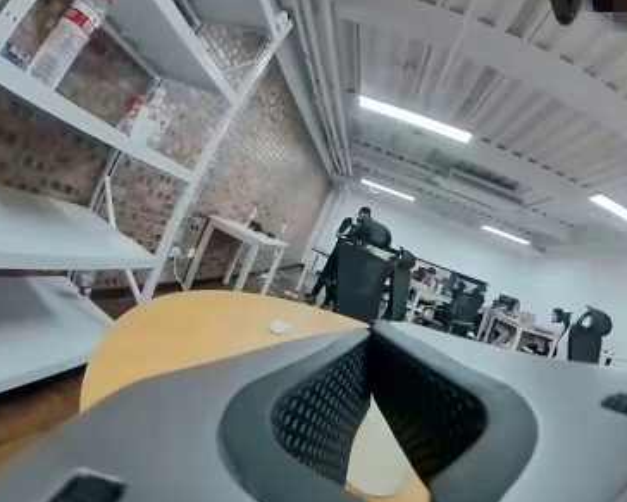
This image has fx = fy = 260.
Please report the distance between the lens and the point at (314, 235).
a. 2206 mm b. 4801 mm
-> b. 4801 mm
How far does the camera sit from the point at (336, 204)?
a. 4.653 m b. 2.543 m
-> a. 4.653 m
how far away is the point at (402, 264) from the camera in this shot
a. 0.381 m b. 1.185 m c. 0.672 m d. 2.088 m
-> d. 2.088 m
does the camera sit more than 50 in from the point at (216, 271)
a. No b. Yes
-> b. Yes
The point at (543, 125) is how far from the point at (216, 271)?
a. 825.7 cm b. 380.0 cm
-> b. 380.0 cm
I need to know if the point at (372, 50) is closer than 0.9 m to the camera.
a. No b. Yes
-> a. No
